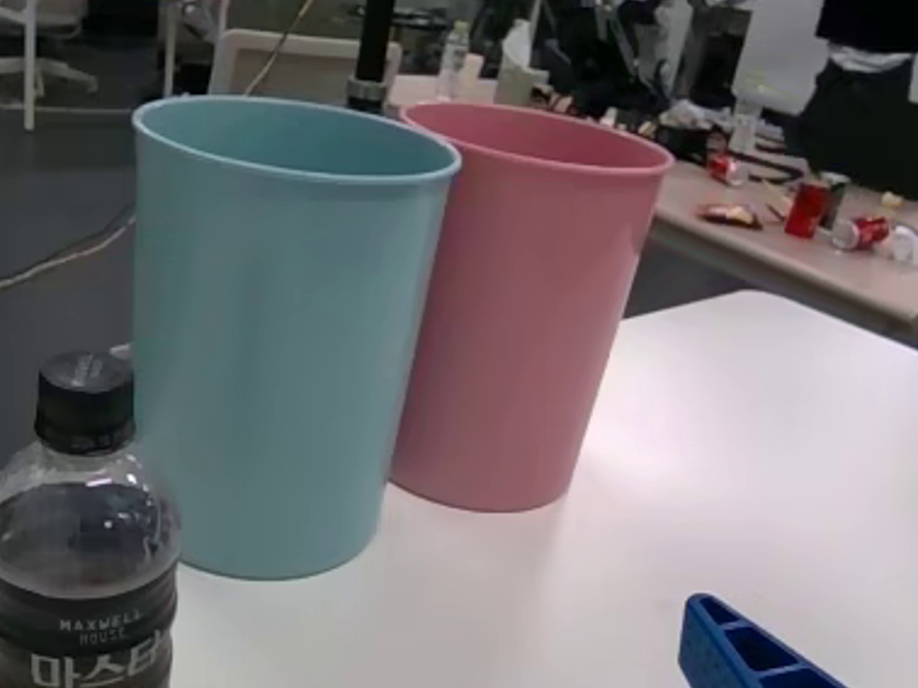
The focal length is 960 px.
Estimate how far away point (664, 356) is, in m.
0.873
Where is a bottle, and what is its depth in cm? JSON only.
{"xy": [76, 560], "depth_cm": 29.7}
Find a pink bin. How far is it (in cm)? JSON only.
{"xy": [537, 256], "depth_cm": 51.8}
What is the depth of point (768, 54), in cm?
594.3
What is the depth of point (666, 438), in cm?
72.1
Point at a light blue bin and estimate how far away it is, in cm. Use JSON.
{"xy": [278, 295], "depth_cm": 43.1}
